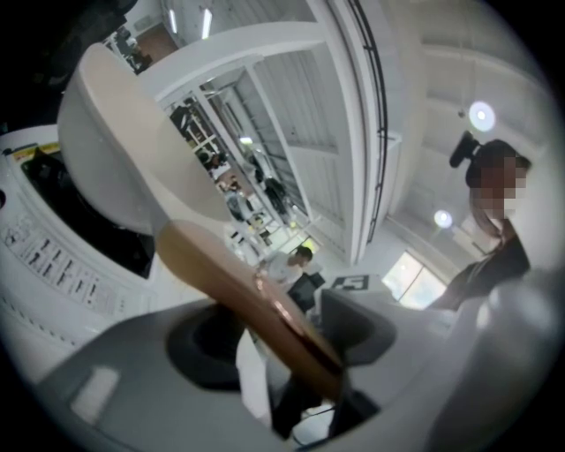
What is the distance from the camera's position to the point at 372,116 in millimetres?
1096

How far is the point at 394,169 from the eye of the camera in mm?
2916

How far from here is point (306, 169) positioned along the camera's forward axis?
10.026 ft

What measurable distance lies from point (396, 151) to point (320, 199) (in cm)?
252.2

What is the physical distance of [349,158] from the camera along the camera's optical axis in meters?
1.50

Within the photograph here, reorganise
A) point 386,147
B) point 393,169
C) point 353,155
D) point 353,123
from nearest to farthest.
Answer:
point 353,123
point 353,155
point 386,147
point 393,169

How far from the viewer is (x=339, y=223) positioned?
10.394 ft

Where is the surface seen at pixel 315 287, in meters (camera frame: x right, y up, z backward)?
(0.445, -0.853, -1.729)

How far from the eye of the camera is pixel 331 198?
3015mm

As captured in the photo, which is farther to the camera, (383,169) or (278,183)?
(383,169)

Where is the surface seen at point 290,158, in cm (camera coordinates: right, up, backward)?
(6.9, 65.5, -119.4)

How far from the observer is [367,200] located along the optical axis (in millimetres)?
2043

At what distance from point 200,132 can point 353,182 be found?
534.9 cm

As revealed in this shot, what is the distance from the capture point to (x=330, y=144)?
1.88m

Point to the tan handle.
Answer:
(239, 283)

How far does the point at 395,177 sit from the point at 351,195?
279.4 centimetres

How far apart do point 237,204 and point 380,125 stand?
8.513ft

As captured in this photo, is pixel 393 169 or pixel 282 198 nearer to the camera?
pixel 282 198
